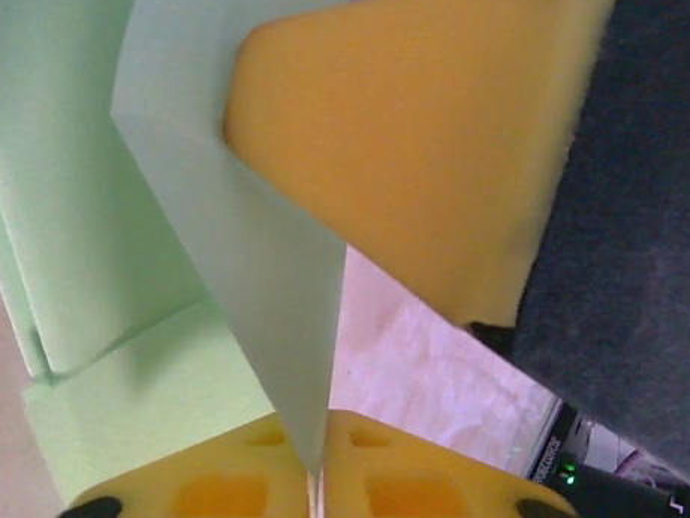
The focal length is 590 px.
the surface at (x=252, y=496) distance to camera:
7.3 cm
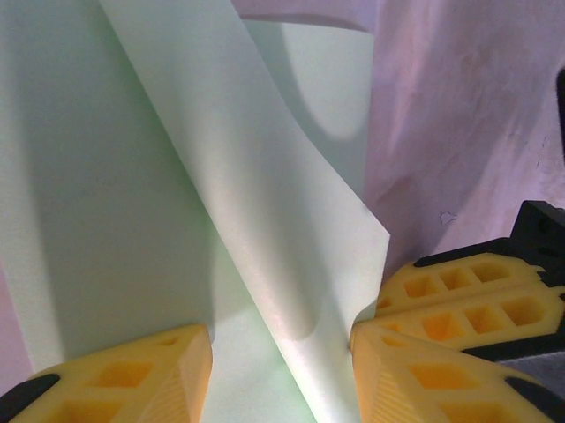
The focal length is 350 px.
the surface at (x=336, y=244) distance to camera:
9.8 cm
